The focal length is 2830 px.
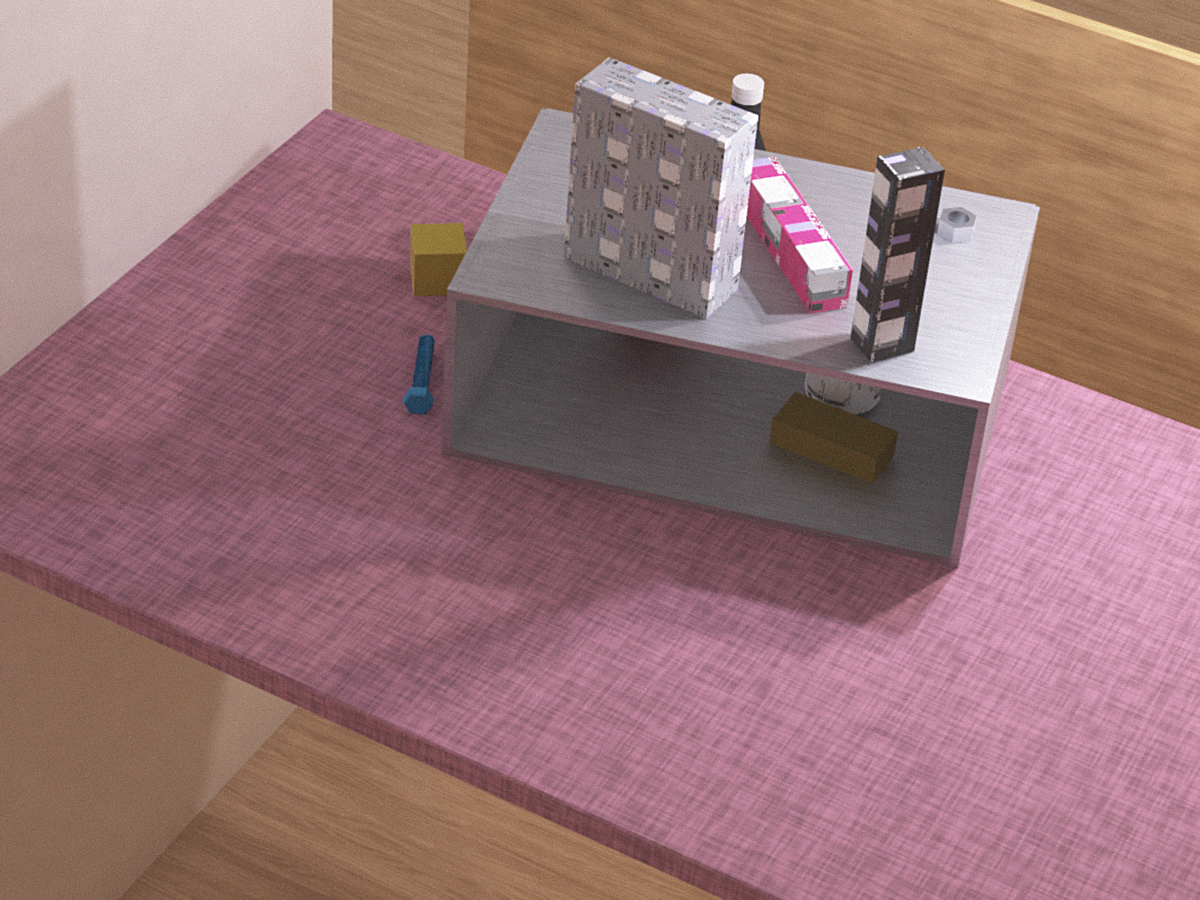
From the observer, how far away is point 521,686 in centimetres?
242.3

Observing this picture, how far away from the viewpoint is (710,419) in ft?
8.875

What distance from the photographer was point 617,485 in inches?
103.21

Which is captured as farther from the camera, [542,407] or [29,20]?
[542,407]

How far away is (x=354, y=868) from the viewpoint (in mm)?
3398

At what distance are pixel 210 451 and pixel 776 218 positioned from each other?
0.568m

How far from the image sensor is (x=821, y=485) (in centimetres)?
264.0

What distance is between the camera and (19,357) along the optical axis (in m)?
2.720

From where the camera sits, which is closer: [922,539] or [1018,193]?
[922,539]

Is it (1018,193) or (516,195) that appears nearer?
(516,195)

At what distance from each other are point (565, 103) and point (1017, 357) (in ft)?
2.024

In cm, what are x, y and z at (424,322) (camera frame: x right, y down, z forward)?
(-17.4, -12.6, 280.9)

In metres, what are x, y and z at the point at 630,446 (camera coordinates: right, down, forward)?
(0.029, -0.003, 2.666)

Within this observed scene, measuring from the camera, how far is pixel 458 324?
2566 mm

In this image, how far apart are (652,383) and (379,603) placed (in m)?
0.403

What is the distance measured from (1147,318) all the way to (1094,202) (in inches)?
5.88

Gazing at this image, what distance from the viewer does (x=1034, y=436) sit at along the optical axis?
273.0 centimetres
